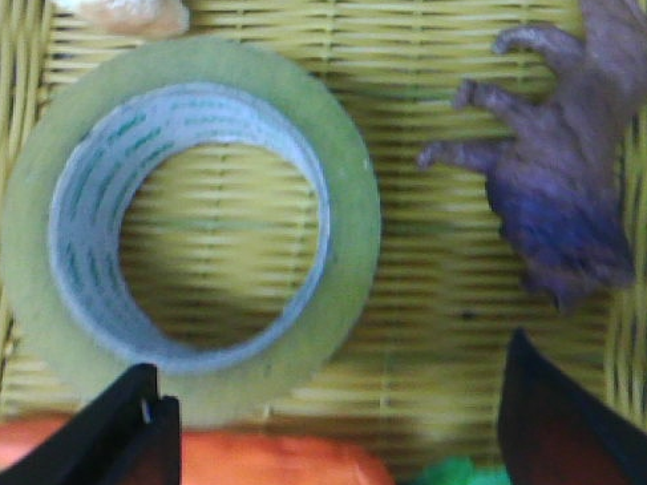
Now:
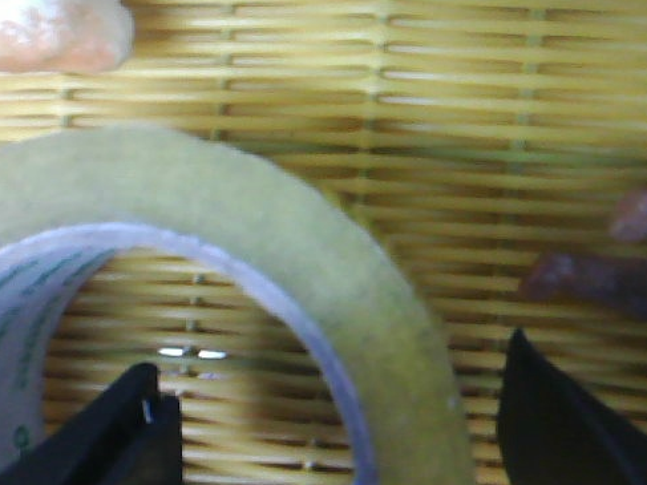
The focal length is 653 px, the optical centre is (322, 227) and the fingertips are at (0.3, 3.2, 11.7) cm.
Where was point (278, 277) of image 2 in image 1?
[279, 105]
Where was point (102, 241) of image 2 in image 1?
[182, 104]
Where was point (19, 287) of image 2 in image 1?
[127, 143]
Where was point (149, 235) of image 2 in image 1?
[211, 90]
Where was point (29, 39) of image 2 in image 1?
[138, 11]
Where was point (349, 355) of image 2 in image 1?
[315, 143]
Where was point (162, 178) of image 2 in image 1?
[219, 61]
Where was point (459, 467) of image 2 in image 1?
[370, 193]
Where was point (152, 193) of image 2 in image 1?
[214, 68]
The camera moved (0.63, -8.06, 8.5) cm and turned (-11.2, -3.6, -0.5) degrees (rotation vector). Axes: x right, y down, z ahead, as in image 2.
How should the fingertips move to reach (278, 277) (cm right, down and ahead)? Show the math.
In image 1: (279, 105)
Lens distortion: small
With the camera's turn undone = (279, 105) rotated by (11.2, 3.6, 0.5) degrees = (321, -34)
Disparity in y = -34 - 277 = -311 px
Pixels from centre = -34 - 227 = -261 px
Depth = (focal length × move down - pixels from centre × move ahead) / disparity = (653 × (-8.06) - (-261) × 8.5) / (-311) = (-5263.18 - (-2218.5)) / (-311) = -3044.68 / (-311) = 9.8 cm
Right of the camera = (x - centre x) × depth / focal length = (278 - 322) × 9.8 / 653 = -0.7 cm
Down from the camera = (y - centre y) × depth / focal length = (277 - 227) × 9.8 / 653 = 0.8 cm
From the fingertips = (right, down, depth) - fingertips = (-0.7, 0.8, 9.8) - (0.3, 3.2, 11.7) = (-1.0, -2.4, -1.9) cm
Between the fingers? no
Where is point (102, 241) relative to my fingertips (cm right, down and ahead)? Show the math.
In image 1: (182, 104)
Lens distortion: small
With the camera's turn undone = (182, 104) rotated by (11.2, 3.6, 0.5) degrees = (219, -34)
Disparity in y = -34 - 241 = -275 px
Pixels from centre = -34 - 227 = -261 px
Depth = (focal length × move down - pixels from centre × move ahead) / disparity = (653 × (-8.06) - (-261) × 8.5) / (-275) = (-5263.18 - (-2218.5)) / (-275) = -3044.68 / (-275) = 11.1 cm
Right of the camera = (x - centre x) × depth / focal length = (102 - 322) × 11.1 / 653 = -3.7 cm
Down from the camera = (y - centre y) × depth / focal length = (241 - 227) × 11.1 / 653 = 0.2 cm
From the fingertips = (right, down, depth) - fingertips = (-3.7, 0.2, 11.1) - (0.3, 3.2, 11.7) = (-4.0, -3.0, -0.6) cm
Between the fingers? no
